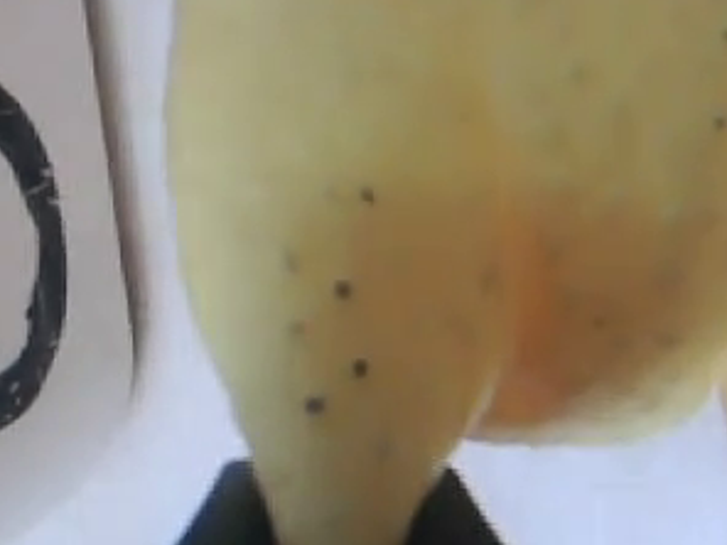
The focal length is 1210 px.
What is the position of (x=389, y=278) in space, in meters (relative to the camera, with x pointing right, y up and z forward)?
(0.002, -0.001, 0.109)

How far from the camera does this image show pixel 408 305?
10.9cm

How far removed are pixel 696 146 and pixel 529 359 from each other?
2.6 cm

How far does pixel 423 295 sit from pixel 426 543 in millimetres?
23

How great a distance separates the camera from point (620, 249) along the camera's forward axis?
11.8 centimetres

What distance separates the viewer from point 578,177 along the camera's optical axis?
4.56 inches

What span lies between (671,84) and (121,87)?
0.468ft

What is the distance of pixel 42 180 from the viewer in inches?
8.40

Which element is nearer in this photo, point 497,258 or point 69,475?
point 497,258

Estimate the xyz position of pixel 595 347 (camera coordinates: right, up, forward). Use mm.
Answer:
(23, -7, 119)

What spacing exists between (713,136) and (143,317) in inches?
6.07

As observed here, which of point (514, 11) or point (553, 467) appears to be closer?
point (514, 11)

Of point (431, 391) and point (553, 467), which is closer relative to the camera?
point (431, 391)

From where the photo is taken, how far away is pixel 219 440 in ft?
0.819

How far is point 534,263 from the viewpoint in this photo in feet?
0.381

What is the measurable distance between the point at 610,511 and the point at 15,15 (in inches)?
5.28

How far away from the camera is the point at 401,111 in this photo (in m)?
0.110

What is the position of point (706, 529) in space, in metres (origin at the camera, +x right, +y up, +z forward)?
(0.057, -0.043, 0.206)

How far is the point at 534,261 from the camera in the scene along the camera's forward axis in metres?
0.116

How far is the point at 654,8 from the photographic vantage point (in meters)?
0.116
